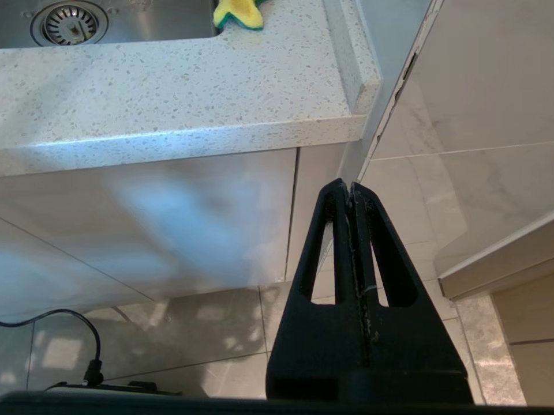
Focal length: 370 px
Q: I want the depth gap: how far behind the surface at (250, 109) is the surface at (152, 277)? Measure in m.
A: 0.494
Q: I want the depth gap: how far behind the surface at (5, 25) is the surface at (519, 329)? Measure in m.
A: 0.601
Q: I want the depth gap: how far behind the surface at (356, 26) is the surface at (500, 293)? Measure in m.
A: 0.681
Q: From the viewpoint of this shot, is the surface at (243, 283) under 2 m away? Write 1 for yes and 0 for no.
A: 1
